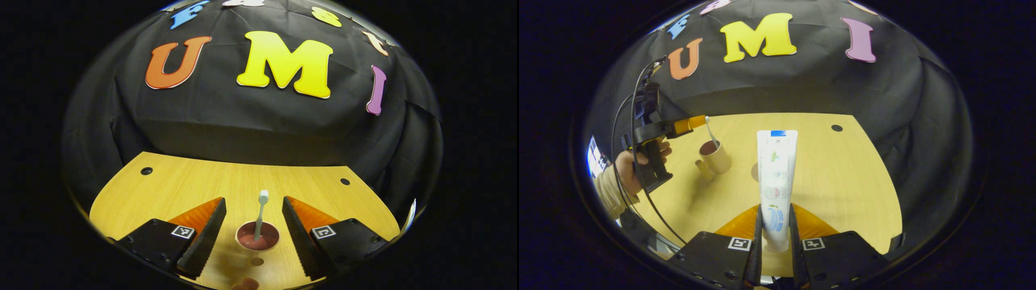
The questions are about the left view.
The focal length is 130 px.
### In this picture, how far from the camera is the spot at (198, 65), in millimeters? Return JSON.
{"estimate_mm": 330}

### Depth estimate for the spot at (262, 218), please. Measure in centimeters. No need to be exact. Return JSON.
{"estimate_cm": 27}

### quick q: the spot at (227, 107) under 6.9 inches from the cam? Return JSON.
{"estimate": false}

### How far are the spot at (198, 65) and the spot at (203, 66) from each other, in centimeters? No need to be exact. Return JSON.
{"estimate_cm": 2}

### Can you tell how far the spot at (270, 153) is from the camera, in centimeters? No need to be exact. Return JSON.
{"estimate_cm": 49}

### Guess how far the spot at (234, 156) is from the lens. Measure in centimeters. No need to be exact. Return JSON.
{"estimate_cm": 48}

